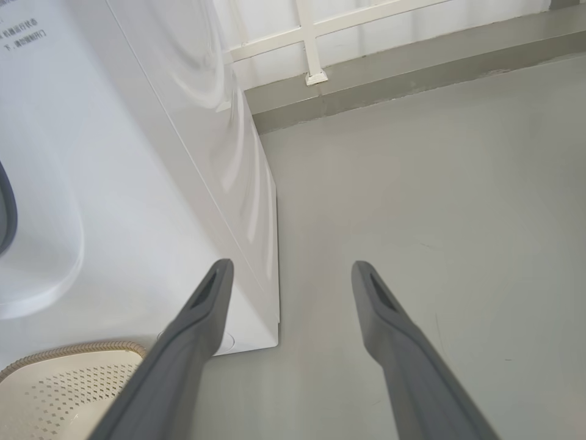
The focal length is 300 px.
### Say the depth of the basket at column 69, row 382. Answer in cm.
Roughly 43.4 centimeters

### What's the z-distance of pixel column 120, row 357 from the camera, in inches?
Roughly 15.8 inches

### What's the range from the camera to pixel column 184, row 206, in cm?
Roughly 25.6 centimeters

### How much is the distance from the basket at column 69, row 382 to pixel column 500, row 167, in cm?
Roughly 85.4 centimeters

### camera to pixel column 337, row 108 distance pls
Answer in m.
Roughly 0.956 meters

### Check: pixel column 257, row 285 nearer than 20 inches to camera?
Yes

